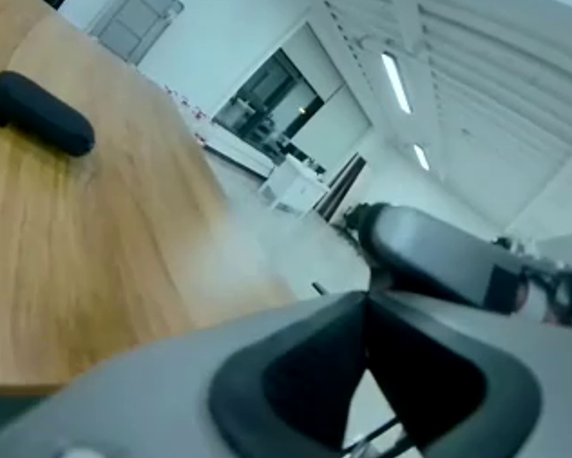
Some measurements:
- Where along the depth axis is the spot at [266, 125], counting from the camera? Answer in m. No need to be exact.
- 4.5 m
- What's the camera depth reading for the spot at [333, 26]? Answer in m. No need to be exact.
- 3.2 m
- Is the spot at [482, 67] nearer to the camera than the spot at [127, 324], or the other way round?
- the spot at [127, 324]
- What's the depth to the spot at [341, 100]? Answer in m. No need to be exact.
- 4.6 m
